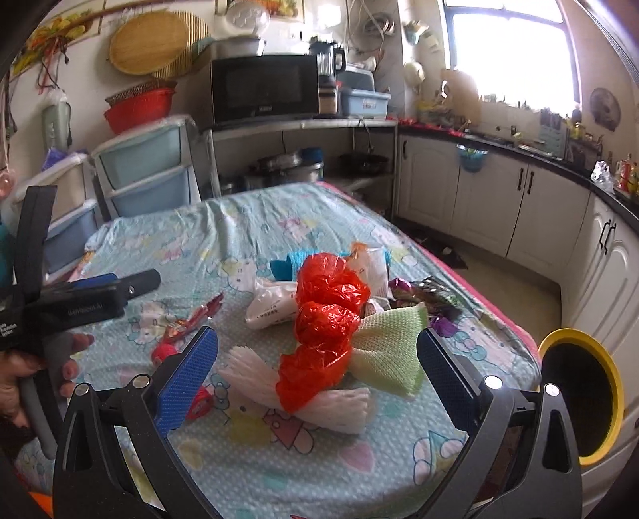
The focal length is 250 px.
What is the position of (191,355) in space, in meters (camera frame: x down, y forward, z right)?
(0.038, 0.085, -0.052)

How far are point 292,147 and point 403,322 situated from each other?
1393 mm

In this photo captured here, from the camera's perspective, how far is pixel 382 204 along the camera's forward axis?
1.60 m

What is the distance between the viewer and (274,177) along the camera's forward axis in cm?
107.4

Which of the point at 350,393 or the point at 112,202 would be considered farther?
the point at 112,202

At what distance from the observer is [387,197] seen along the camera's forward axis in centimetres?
162.6

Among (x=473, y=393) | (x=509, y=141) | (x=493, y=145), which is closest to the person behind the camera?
(x=473, y=393)

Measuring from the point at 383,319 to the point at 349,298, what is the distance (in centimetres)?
4.2

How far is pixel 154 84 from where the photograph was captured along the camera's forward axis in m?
0.52

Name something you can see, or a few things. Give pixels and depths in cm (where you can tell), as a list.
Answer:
- yellow-rimmed bin [579,399]
- worktop [280,224]: 52.5 cm
- red plastic bag [324,319]: 17.7 cm
- green foam net [391,351]

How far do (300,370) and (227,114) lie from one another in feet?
2.80

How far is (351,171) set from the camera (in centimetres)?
144.9

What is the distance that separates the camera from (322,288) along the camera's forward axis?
0.21 metres

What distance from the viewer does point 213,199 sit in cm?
69.0

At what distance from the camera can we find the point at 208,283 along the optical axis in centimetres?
36.2

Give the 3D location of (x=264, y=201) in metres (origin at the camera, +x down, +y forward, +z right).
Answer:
(-0.166, 0.650, -0.145)

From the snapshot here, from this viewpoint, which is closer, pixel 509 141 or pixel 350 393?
pixel 350 393

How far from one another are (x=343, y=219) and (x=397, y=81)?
5.394 ft
